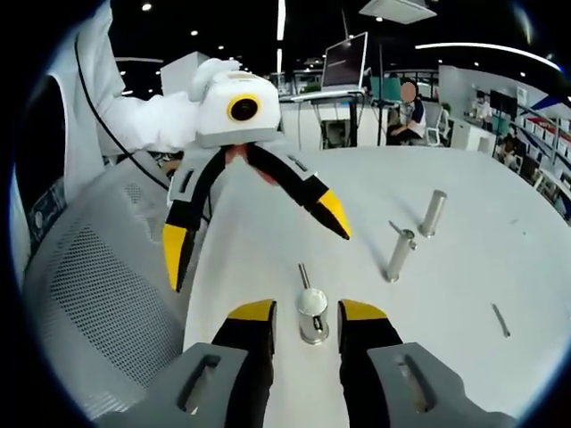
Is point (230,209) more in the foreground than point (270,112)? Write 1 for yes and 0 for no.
0
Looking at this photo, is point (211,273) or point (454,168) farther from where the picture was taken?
point (454,168)
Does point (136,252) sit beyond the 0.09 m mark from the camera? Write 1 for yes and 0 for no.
1
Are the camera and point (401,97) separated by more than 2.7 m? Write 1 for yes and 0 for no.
0
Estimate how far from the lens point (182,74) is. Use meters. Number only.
2.652
